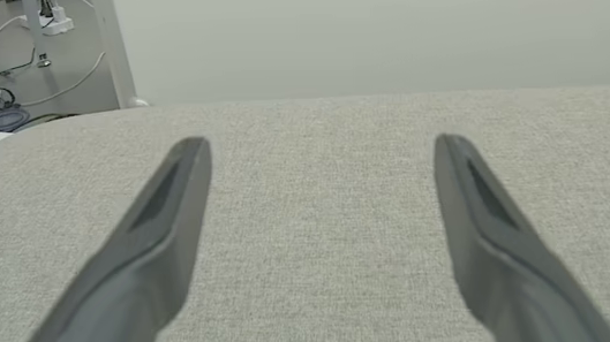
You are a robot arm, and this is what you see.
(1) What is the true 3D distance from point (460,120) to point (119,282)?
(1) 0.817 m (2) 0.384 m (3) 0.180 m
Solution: 2
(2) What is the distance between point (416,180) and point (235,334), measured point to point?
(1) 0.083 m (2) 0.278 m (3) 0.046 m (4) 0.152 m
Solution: 4
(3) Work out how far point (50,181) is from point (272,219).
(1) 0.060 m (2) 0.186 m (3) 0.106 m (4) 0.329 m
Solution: 2
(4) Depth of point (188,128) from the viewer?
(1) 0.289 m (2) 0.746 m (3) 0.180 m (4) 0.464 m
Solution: 4
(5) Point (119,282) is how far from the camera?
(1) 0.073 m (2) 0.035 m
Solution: 1
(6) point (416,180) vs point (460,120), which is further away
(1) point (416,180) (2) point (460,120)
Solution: 2
